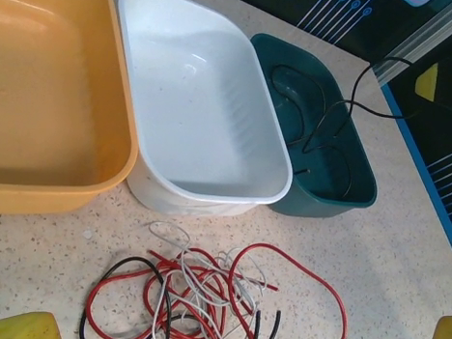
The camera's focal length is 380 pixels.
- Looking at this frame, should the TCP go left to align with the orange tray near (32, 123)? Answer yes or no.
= yes
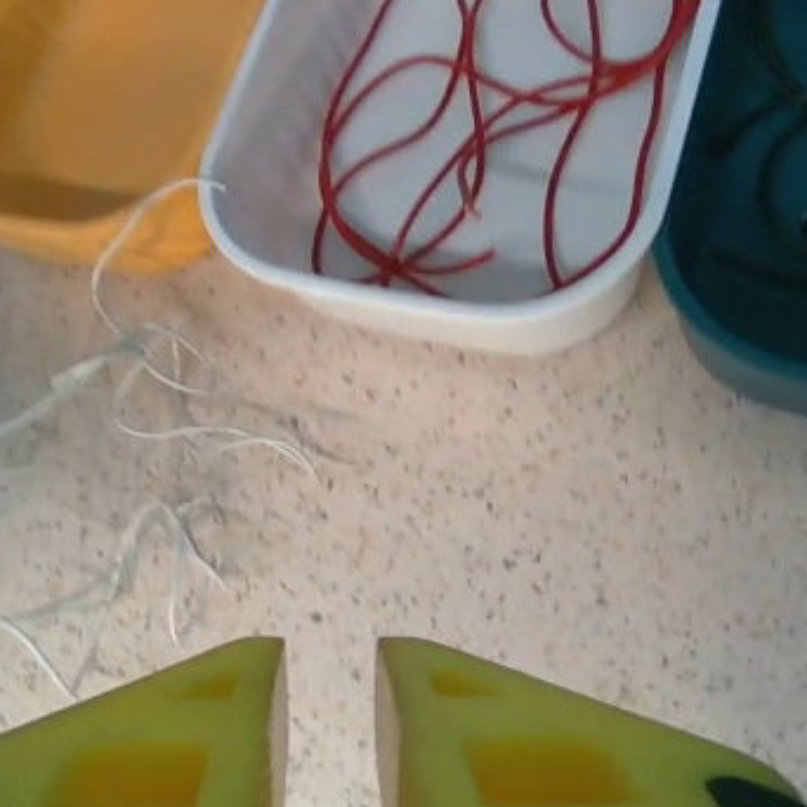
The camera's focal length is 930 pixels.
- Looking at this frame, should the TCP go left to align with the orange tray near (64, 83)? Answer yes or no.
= yes
